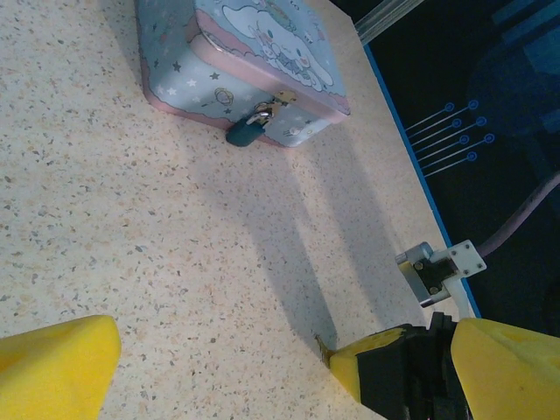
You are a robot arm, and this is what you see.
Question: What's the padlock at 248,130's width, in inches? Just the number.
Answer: 0.8

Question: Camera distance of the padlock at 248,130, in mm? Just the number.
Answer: 288

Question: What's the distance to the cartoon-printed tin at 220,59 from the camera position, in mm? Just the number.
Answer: 216

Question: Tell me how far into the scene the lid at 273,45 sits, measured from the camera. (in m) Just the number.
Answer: 0.261

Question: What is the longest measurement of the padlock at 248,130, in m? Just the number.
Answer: 0.045

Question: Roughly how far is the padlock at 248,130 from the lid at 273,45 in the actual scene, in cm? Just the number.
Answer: 6.9

